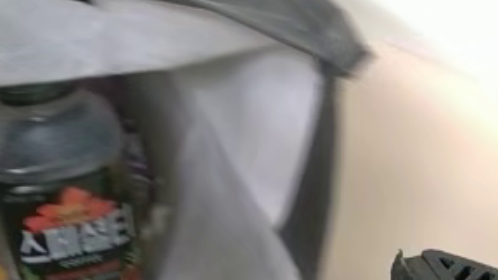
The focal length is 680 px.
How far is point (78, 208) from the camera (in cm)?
32.0
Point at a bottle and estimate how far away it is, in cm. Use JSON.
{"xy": [54, 139], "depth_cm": 30.5}
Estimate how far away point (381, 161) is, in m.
0.430
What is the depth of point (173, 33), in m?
0.210
